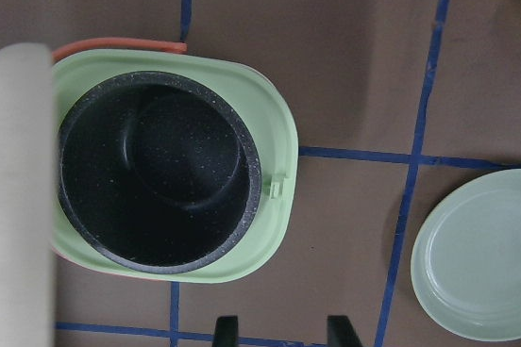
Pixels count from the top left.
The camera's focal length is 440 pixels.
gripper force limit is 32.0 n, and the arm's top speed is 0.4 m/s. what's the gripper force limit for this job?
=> 32.0 n
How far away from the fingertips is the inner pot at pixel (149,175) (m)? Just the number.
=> 0.297
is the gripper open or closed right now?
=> the gripper is open, with a gap between its two fingers.
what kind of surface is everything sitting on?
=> it's all on a brown tiled surface with blue lines between the tiles.
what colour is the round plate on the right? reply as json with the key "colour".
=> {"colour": "white"}
